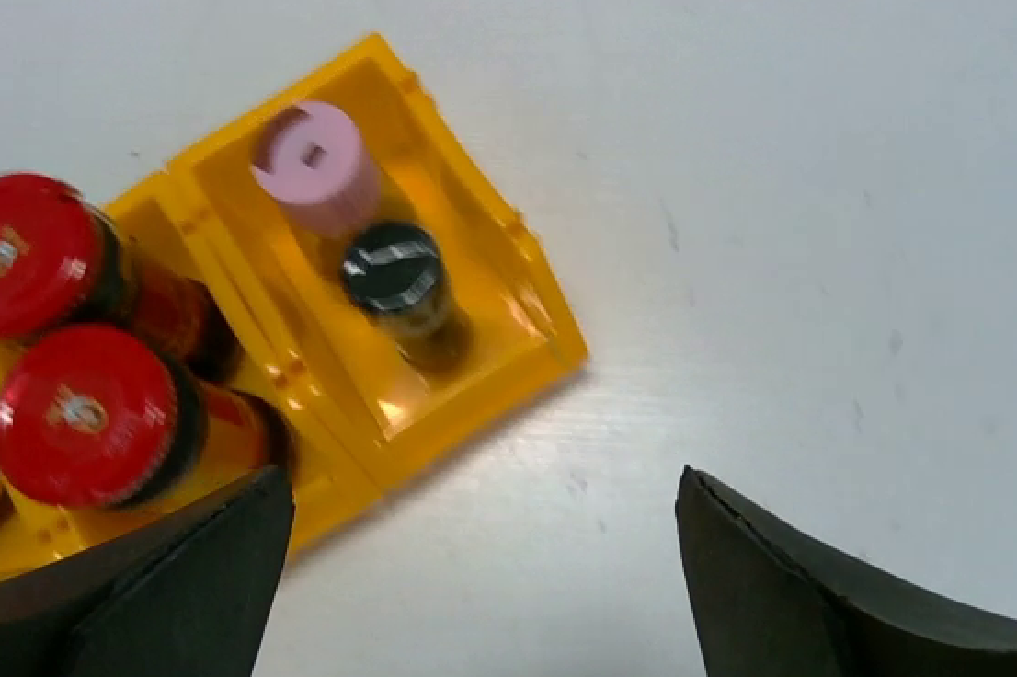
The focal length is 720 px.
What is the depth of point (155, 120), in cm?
42.6
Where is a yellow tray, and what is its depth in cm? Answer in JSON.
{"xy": [278, 321], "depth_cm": 31.3}
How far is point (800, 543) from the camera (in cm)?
10.3
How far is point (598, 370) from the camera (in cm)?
37.8
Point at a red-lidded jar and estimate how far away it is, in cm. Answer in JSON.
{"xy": [28, 262], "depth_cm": 26.2}
